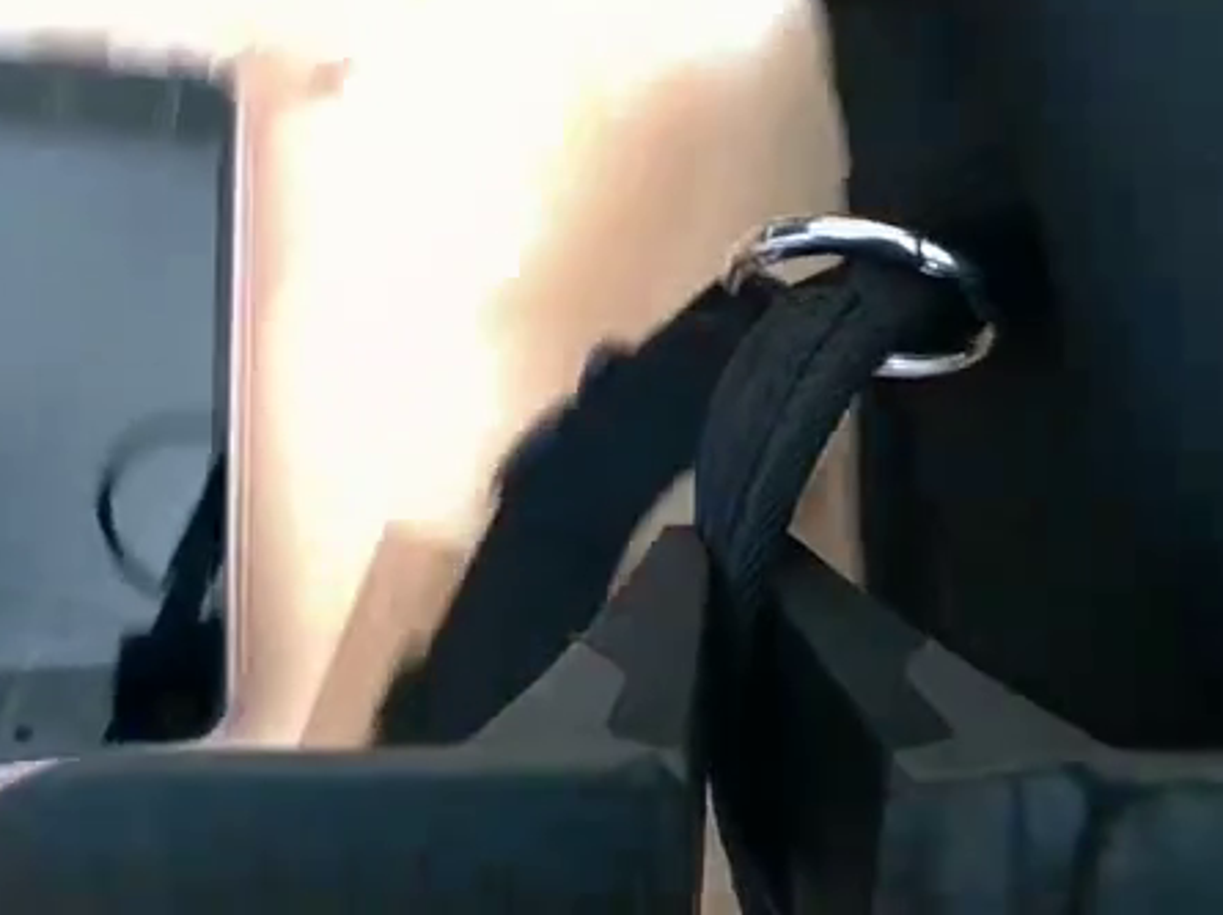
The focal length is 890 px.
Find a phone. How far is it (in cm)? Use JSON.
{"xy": [26, 603], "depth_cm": 17.7}
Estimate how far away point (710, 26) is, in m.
0.253
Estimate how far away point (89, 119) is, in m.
0.196
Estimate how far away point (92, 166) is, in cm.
19.5
